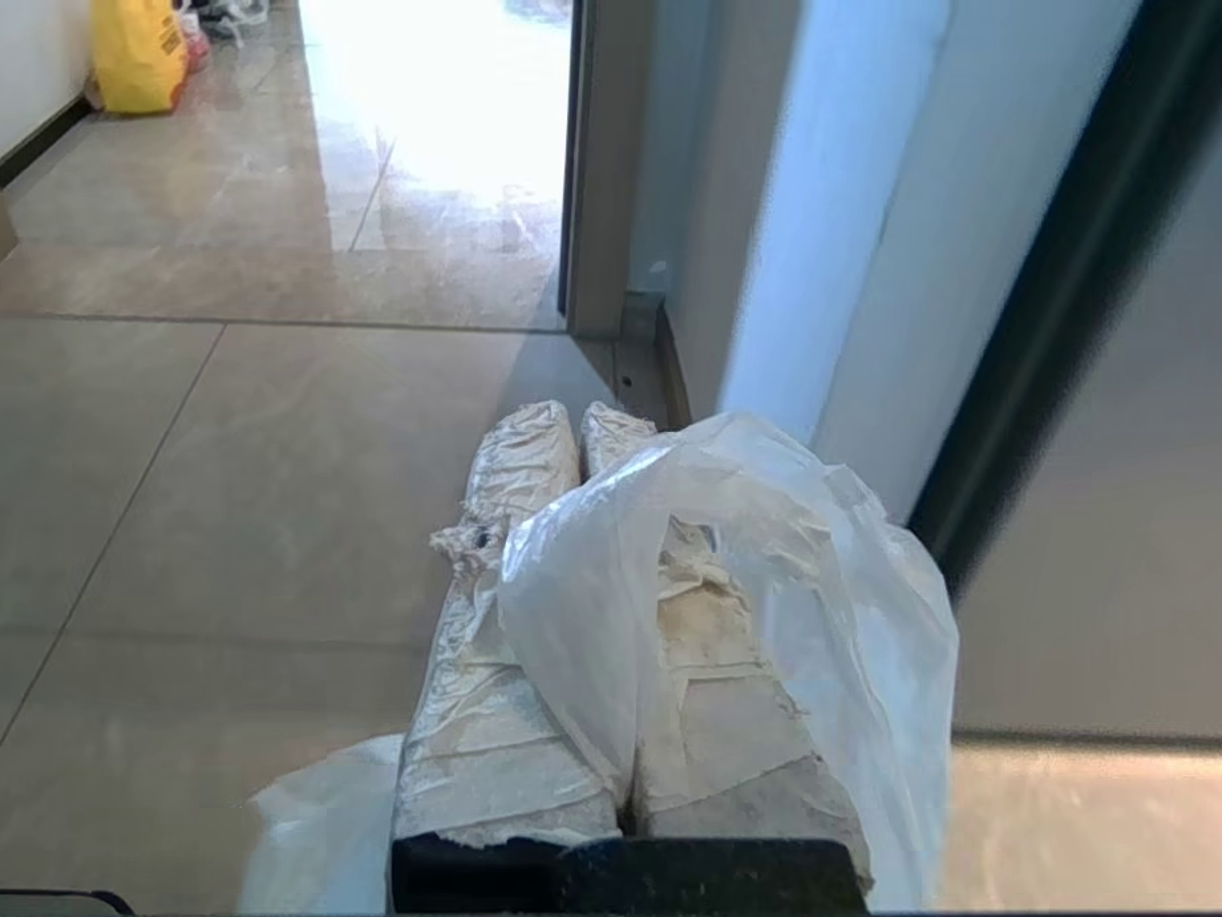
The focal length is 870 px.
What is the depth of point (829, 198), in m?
0.629
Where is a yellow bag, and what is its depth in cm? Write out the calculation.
Pixel: (133, 68)
Endpoints: (93, 56), (185, 56)
Size in pixels = 185 - 93 = 92 px
True size ≈ 20.9 cm
Depth = focal length * true size / size in pixels = 870 * 20.9 / 92 = 197.6 cm
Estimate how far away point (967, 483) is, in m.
0.639
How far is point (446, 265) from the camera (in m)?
1.523
